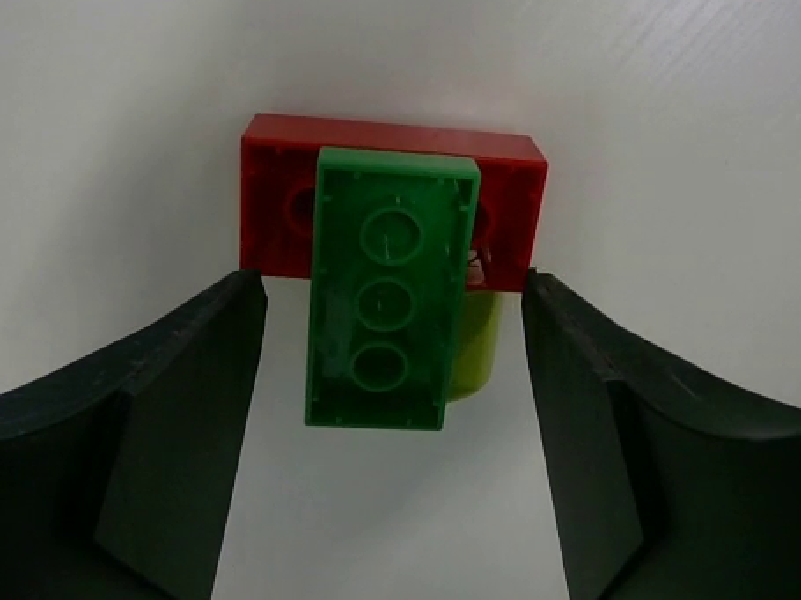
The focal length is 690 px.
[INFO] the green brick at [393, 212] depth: 0.136 meters.
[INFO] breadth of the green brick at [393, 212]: 0.031 meters.
